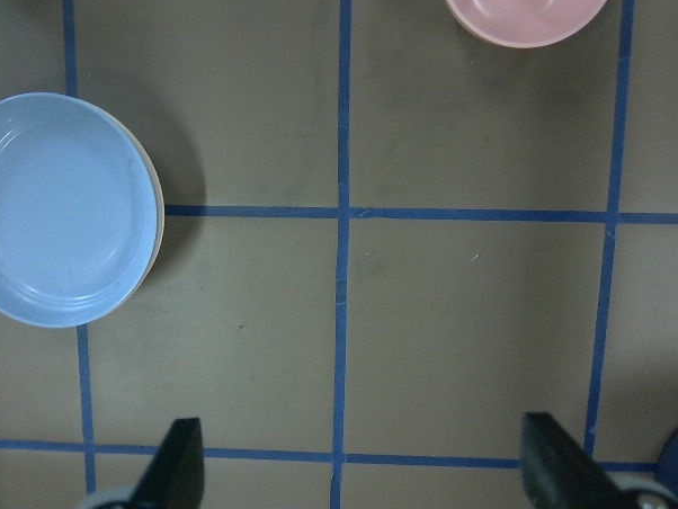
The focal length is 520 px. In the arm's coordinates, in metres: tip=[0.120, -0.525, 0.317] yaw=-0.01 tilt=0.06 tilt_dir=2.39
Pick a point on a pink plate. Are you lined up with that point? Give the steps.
Pink plate: at (509, 7)
Where the gripper would land: (349, 275)
Offset right in the picture ≈ 0.138 m
Offset up in the picture ≈ 0.226 m
Picture right, in the arm's axes = (cos(yaw), sin(yaw)) = (cos(-0.01), sin(-0.01)) = (1.000, -0.010)
Picture up, in the arm's axes = (-sin(yaw), cos(yaw)) = (0.010, 1.000)
Move = offset right · picture right + offset up · picture up = 0.138 · (1.000, -0.010) + 0.226 · (0.010, 1.000) = (0.140, 0.225) m
Goal = tip + move = (0.120, -0.525) + (0.140, 0.225) = (0.260, -0.300) m
Distance to move = √(0.140² + 0.225²) = 0.265 m
Lined up (within 0.02 m)? 0.265 ≥ 0.02, so no
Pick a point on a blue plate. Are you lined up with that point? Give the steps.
Blue plate: at (61, 210)
Where the gripper would land: (349, 275)
Offset right in the picture ≈ -0.263 m
Offset up in the picture ≈ 0.067 m
Picture right, in the arm's axes = (cos(yaw), sin(yaw)) = (cos(-0.01), sin(-0.01)) = (1.000, -0.010)
Picture up, in the arm's axes = (-sin(yaw), cos(yaw)) = (0.010, 1.000)
Move = offset right · picture right + offset up · picture up = -0.263 · (1.000, -0.010) + 0.067 · (0.010, 1.000) = (-0.262, 0.070) m
Goal = tip + move = (0.120, -0.525) + (-0.262, 0.070) = (-0.142, -0.455) m
Distance to move = √((-0.262)² + 0.070²) = 0.271 m
Lined up (within 0.02 m)? 0.271 ≥ 0.02, so no
